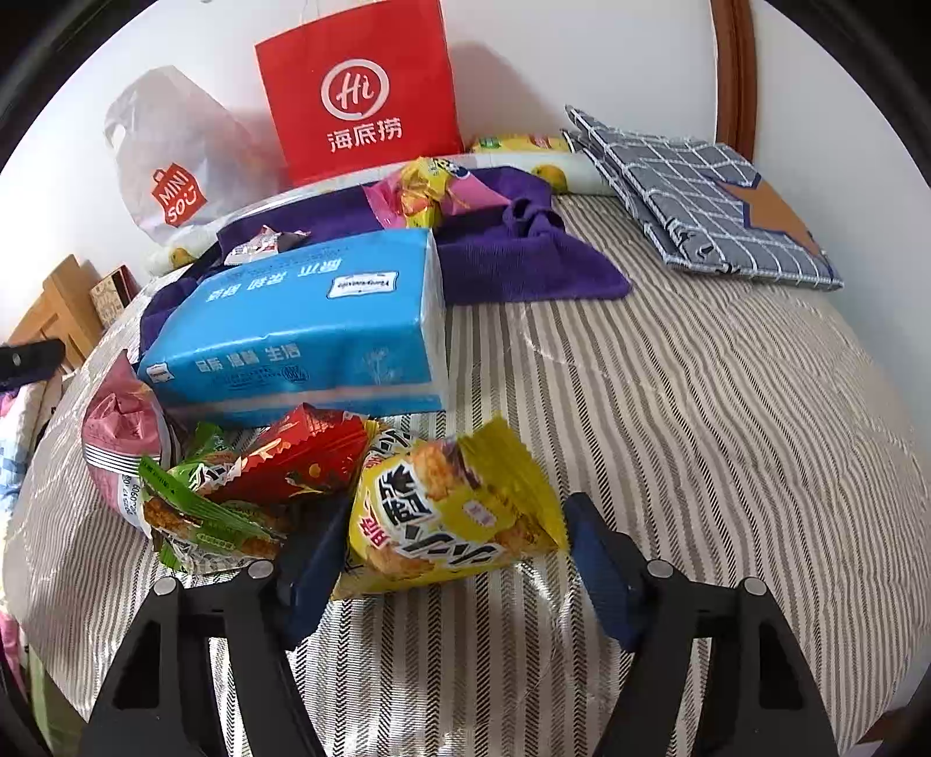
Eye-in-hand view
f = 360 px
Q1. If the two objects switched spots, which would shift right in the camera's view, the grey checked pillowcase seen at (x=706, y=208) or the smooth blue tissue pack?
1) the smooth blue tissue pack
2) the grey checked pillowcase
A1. 1) the smooth blue tissue pack

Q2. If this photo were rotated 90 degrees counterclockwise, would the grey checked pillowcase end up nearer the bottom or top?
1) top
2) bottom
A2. 1) top

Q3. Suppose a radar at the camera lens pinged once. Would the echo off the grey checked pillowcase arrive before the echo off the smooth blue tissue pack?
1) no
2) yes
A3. 1) no

